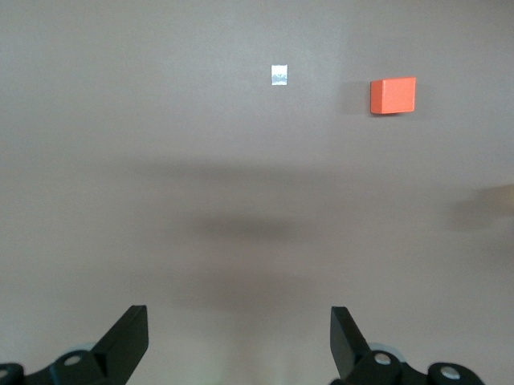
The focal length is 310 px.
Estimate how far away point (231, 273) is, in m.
0.574
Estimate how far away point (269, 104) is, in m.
0.494
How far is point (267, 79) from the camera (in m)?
0.483
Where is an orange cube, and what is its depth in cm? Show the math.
Pixel: (393, 95)
Endpoints: (371, 95), (414, 95)
Size in pixels = 414 − 371 = 43 px
Real size ≈ 6.1 cm
Distance = focal length × real size / size in pixels = 310 × 6.1 / 43 = 44.0 cm
